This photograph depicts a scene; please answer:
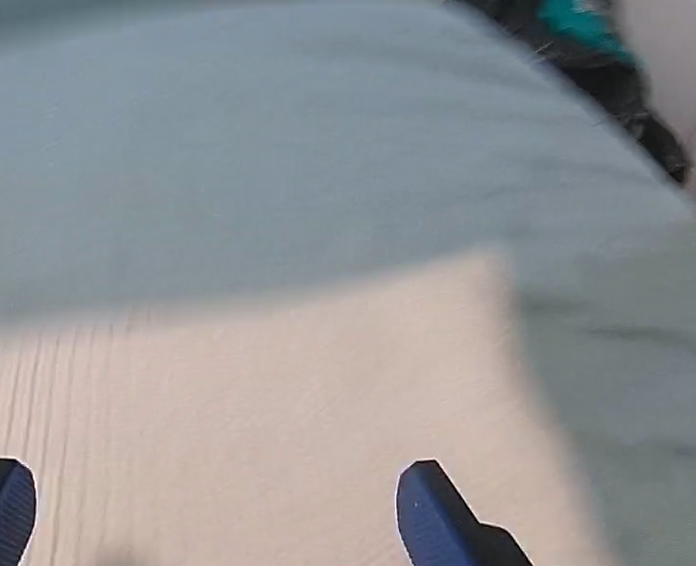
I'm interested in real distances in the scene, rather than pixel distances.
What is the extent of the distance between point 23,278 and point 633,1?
118.4cm

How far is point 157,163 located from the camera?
1.461 feet

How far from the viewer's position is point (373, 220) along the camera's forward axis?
39.8 cm

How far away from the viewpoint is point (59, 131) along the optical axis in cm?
48.9

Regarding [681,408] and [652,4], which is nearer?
[681,408]

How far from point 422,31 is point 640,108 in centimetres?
49.6

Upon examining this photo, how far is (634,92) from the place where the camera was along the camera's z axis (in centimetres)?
92.9

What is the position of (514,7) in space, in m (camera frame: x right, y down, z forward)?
(0.376, -0.573, 1.105)

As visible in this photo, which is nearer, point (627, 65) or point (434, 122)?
point (434, 122)

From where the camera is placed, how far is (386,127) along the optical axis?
19.50 inches

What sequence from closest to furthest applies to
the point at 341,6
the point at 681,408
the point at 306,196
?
the point at 681,408
the point at 306,196
the point at 341,6

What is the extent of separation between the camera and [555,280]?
1.180 ft

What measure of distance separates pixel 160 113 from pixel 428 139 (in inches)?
9.68

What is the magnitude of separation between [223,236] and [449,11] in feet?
1.863

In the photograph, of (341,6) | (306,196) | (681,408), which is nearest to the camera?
(681,408)

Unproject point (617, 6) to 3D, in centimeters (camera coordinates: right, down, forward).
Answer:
(59.6, -57.1, 103.9)

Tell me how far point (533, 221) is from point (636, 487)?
0.206 m

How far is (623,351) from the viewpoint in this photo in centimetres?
31.8

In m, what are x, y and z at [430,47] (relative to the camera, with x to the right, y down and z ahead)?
(0.107, -0.273, 0.644)

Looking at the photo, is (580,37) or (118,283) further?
(580,37)

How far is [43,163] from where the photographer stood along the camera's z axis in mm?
448

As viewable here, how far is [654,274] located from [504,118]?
218 millimetres

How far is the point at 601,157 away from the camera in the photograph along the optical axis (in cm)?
47.9
